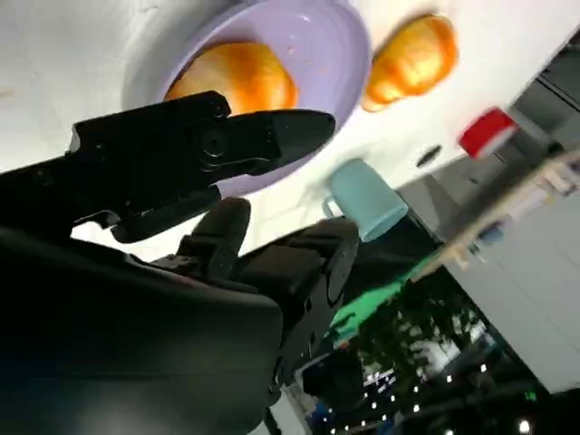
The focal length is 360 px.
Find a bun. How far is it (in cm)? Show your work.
Pixel: (236, 86)
Endpoints: (173, 84), (287, 72)
Size in the image = sqrt((287 - 173)^2 + (84 - 72)^2) = 115 px
True size: about 7.6 cm
Distance = focal length * true size / size in the image = 360 * 7.6 / 115 = 23.8 cm
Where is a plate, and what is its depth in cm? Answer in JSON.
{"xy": [335, 54], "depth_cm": 28.9}
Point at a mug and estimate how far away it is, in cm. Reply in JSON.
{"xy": [367, 200], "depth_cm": 46.6}
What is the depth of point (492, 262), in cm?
216.2
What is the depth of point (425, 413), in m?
4.93
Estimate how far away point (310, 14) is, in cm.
23.8
